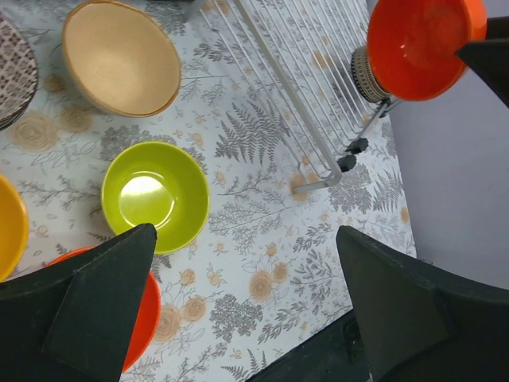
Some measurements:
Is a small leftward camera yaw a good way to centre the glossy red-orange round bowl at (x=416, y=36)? no
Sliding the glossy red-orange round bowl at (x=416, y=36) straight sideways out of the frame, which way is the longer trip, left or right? left
